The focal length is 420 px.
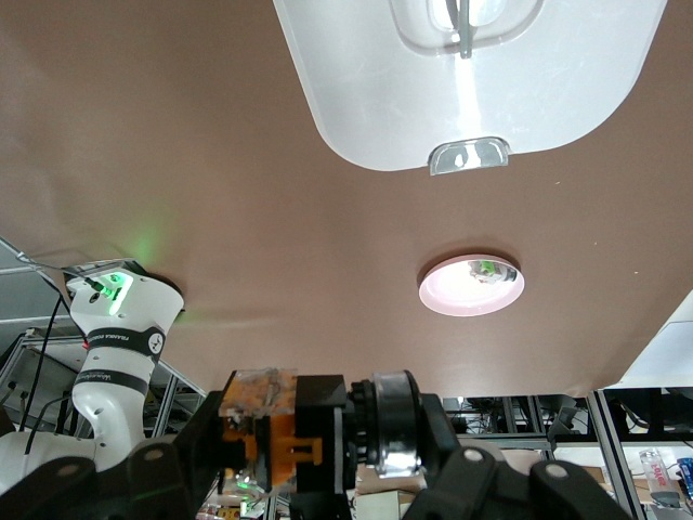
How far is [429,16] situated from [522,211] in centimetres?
41.2

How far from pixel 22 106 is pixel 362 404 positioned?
58.8 centimetres

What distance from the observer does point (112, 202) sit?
0.625m

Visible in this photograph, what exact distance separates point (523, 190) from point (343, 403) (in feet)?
1.750

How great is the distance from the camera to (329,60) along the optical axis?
0.287 m

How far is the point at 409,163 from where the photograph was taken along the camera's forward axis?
35.3cm

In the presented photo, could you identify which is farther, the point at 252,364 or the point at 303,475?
the point at 252,364

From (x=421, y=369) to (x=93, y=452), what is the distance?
0.741m

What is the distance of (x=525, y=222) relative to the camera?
63.4cm

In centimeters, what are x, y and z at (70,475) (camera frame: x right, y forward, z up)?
(-6.7, 10.0, -5.1)

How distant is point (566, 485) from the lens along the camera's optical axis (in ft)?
0.321

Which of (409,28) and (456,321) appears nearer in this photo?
(409,28)

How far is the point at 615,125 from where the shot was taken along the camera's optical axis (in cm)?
49.4

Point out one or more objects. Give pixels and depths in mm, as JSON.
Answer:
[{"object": "orange switch", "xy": [284, 449], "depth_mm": 127}]

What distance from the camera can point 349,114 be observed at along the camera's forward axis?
0.320 meters

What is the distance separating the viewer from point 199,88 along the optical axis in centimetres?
47.3

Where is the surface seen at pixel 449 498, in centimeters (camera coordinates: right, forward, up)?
(2.1, 8.8, -5.0)

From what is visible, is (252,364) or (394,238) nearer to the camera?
(394,238)
